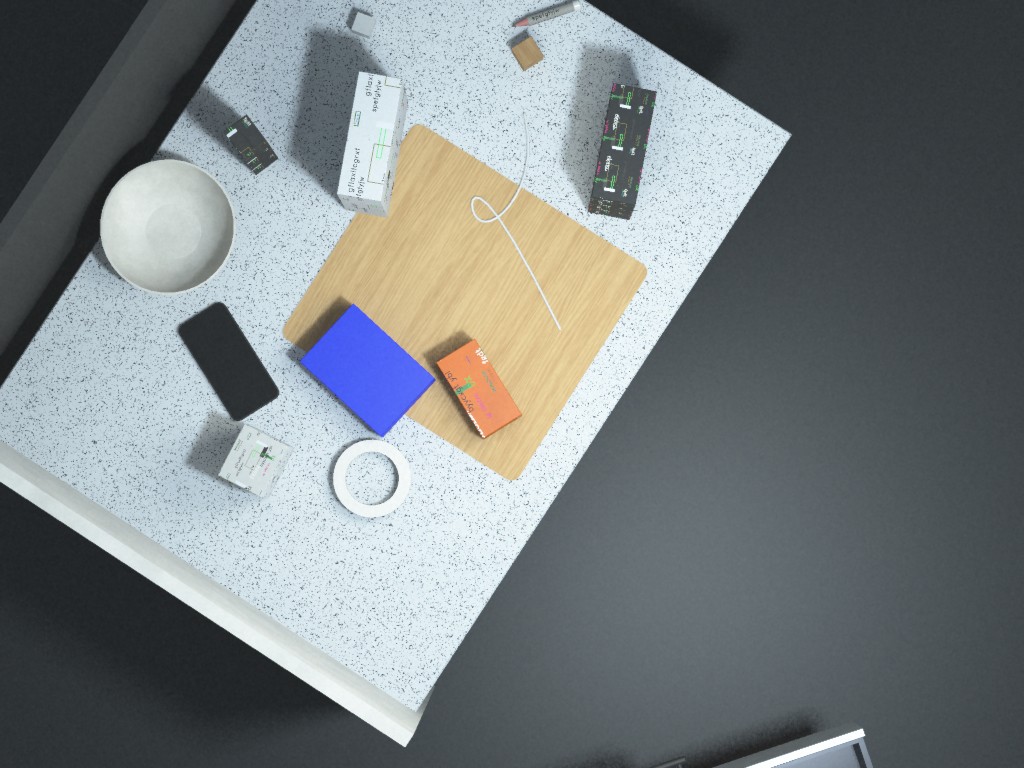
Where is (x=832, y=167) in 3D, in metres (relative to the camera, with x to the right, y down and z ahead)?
(0.534, -0.361, 4.541)

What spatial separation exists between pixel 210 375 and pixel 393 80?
51.1 centimetres

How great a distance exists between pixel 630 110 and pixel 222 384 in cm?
70.0

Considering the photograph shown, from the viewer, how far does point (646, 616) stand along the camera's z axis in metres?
4.51

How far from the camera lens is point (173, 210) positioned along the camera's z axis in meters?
3.87

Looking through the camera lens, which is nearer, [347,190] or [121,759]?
[347,190]

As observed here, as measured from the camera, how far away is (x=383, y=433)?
3.80m

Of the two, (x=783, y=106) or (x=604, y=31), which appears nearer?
(x=604, y=31)

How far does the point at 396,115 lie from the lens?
368.2 centimetres

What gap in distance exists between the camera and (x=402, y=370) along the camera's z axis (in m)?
3.80

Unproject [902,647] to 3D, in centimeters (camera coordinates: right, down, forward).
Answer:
(64.5, 43.5, 450.3)

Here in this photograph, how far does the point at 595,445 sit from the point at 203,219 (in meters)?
0.93

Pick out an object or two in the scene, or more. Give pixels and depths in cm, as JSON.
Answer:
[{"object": "phone", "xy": [228, 361], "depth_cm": 385.6}]

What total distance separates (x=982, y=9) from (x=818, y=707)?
1.19 meters

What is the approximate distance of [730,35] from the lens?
4.55m

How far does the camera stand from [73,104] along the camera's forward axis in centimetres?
454.6

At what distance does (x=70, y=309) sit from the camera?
12.690ft

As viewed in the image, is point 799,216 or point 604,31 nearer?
point 604,31
